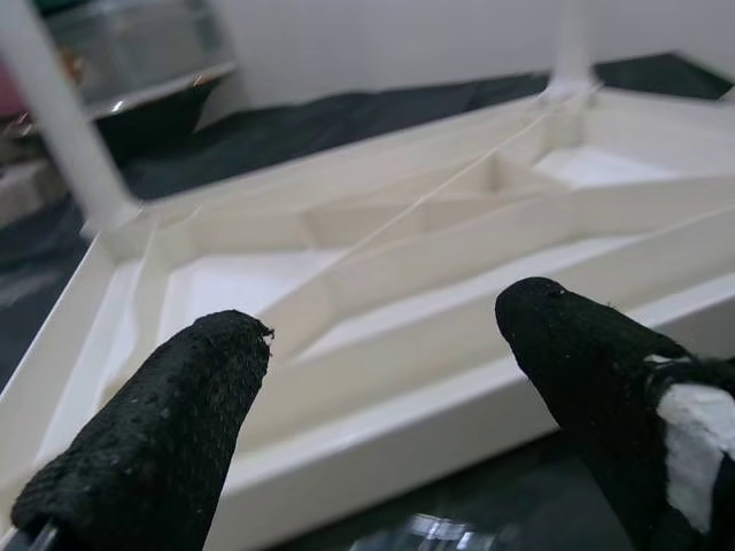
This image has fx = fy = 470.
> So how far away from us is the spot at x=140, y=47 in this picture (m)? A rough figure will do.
0.83 meters.
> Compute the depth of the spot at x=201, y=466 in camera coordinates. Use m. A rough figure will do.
0.07 meters.
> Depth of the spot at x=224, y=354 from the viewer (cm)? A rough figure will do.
8 centimeters.
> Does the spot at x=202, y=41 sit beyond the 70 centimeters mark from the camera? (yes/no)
Yes.
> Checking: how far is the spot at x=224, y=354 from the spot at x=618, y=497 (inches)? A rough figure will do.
3 inches.
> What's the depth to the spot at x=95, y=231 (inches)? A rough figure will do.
17 inches.
